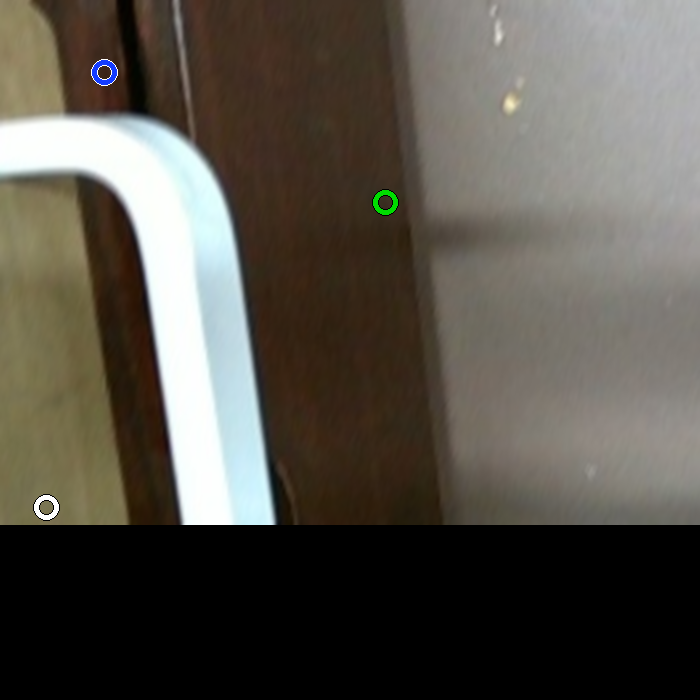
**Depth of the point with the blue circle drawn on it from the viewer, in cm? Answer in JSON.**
{"estimate_cm": 17.7}

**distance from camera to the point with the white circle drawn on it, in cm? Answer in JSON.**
{"estimate_cm": 15.5}

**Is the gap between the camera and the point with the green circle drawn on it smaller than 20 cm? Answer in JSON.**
{"estimate": false}

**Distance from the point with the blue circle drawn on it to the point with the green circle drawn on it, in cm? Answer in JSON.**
{"estimate_cm": 10.3}

